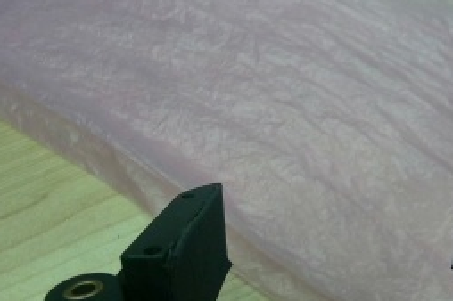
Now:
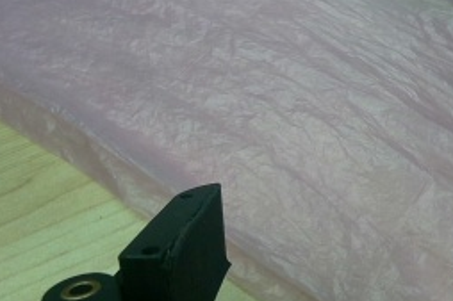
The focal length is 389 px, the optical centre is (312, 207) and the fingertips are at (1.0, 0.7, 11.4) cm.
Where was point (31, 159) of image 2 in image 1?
[46, 173]
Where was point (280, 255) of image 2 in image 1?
[321, 271]
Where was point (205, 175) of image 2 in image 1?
[237, 186]
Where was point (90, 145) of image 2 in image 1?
[116, 157]
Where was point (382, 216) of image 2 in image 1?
[420, 226]
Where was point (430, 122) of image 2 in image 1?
out of view
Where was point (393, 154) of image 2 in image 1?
[428, 161]
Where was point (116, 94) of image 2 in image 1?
[141, 103]
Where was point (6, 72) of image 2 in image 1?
[28, 82]
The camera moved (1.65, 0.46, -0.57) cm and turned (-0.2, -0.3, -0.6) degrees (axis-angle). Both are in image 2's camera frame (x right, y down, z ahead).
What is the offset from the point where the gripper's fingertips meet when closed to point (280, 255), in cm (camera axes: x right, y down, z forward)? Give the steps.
In image 1: (321, 271)
Lens distortion: small
With the camera's turn undone = (321, 271) rotated by (0.2, 0.3, 0.6) degrees = (322, 270)
Parallax in x = 322 - 280 = 42 px
Pixels from centre = 322 - 312 = 10 px
Depth = (focal length × move right - pixels from centre × move ahead) / parallax = (389 × 1.65 - 10 × (-0.57)) / 42 = (641.85 - (-5.7)) / 42 = 647.55 / 42 = 15.4 cm
Right of the camera = (x - centre x) × depth / focal length = (280 - 312) × 15.4 / 389 = -1.3 cm
Down from the camera = (y - centre y) × depth / focal length = (255 - 207) × 15.4 / 389 = 1.9 cm
From the fingertips = (right, down, depth) - fingertips = (-1.3, 1.9, 15.4) - (1.0, 0.7, 11.4) = (-2.3, 1.2, 4.0) cm
Would the fingertips close on that exact spot? no
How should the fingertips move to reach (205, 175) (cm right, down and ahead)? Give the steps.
In image 1: (237, 186)
Lens distortion: small
With the camera's turn undone = (237, 186) rotated by (0.2, 0.3, 0.6) degrees = (239, 184)
Parallax in x = 239 - 205 = 34 px
Pixels from centre = 239 - 312 = -73 px
Depth = (focal length × move right - pixels from centre × move ahead) / parallax = (389 × 1.65 - (-73) × (-0.57)) / 34 = (641.85 - 41.61) / 34 = 600.24 / 34 = 17.7 cm
Right of the camera = (x - centre x) × depth / focal length = (205 - 312) × 17.7 / 389 = -4.9 cm
Down from the camera = (y - centre y) × depth / focal length = (175 - 207) × 17.7 / 389 = -1.5 cm
From the fingertips = (right, down, depth) - fingertips = (-4.9, -1.5, 17.7) - (1.0, 0.7, 11.4) = (-5.9, -2.2, 6.3) cm
Would the fingertips close on that exact spot? no
